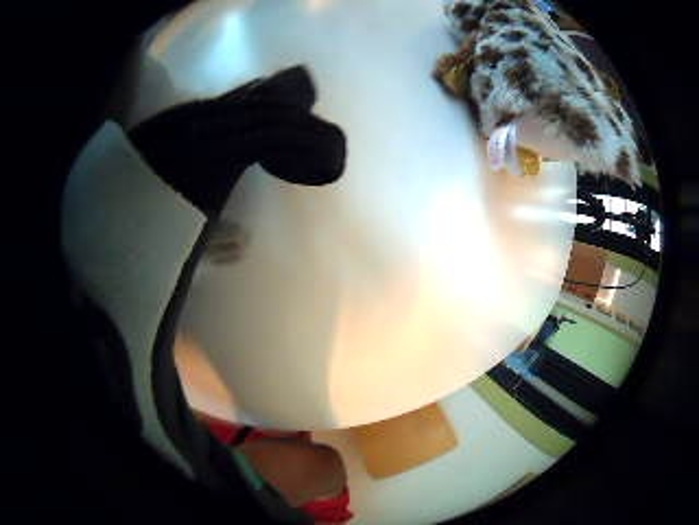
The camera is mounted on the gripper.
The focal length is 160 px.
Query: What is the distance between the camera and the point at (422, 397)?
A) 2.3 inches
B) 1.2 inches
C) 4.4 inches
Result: C)
